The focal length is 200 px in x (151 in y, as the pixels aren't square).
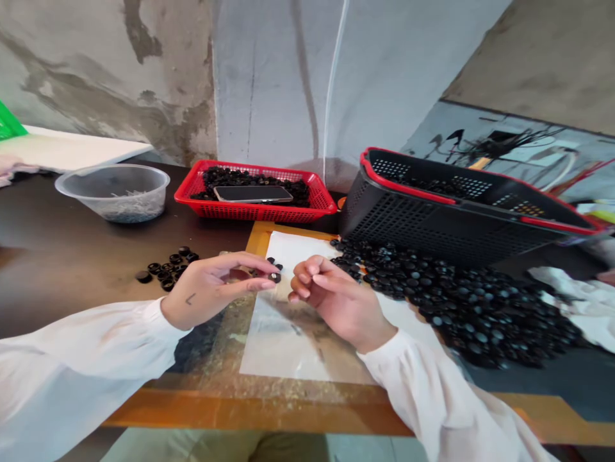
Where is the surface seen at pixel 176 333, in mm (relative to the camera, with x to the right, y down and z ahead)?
(-123, 128, 179)

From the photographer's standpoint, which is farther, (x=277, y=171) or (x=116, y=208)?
(x=277, y=171)

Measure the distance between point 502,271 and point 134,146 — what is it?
1044mm

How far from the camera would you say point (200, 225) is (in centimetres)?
40.0

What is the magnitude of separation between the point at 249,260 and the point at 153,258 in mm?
193

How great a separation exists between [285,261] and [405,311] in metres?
0.21

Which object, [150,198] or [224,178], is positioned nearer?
[150,198]

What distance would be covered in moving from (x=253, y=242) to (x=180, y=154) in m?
0.56

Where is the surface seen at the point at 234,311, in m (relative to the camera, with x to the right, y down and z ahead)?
(-0.097, 0.142, 0.259)

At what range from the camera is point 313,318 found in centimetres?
27.8

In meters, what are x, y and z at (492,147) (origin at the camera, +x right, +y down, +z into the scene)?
(0.557, -0.335, 0.673)

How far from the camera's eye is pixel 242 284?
19.8cm

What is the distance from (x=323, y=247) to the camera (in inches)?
16.06

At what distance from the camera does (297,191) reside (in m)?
0.52

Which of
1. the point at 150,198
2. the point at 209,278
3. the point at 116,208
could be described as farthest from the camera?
the point at 150,198

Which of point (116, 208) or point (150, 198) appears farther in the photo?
point (150, 198)

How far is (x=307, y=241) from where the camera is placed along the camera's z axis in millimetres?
405

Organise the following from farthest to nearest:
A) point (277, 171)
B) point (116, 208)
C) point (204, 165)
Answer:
point (277, 171) → point (204, 165) → point (116, 208)

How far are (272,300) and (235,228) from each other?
0.22 metres

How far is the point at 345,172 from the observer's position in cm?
59.2

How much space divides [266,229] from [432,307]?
13.03 inches

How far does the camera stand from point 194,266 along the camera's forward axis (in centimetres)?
19.2

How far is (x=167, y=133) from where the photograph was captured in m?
0.57
